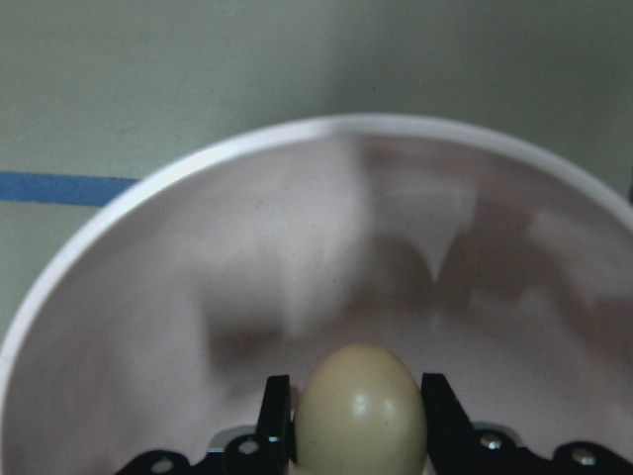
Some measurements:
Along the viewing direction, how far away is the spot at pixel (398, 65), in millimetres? The camera is 147 mm from the spot at pixel (398, 65).
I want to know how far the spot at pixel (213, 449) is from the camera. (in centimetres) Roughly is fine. About 11 cm.
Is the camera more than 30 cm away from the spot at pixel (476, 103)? No.
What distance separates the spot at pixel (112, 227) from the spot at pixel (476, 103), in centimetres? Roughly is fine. The distance is about 12 cm.
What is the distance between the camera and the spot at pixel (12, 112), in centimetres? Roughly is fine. Around 15 cm.
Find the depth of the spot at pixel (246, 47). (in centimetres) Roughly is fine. Maybe 15 cm.
